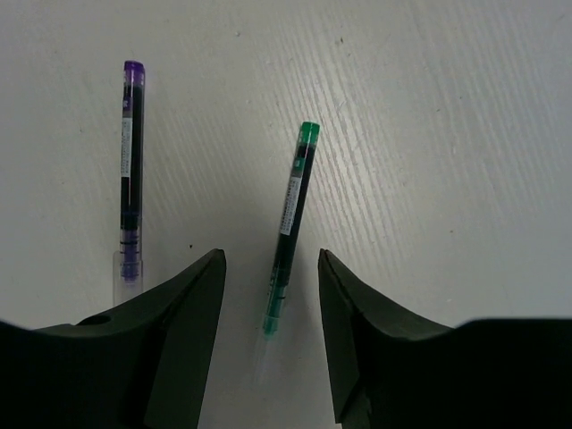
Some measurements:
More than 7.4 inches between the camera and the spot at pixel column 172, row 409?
No.
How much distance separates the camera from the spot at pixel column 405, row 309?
3.4 inches.
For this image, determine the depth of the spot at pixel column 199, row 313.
4.2 inches.
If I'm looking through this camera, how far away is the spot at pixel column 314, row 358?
7.6 inches.
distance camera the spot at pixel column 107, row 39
7.1 inches.
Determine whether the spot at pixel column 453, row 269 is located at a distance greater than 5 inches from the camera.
Yes.
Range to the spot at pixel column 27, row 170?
7.2 inches.
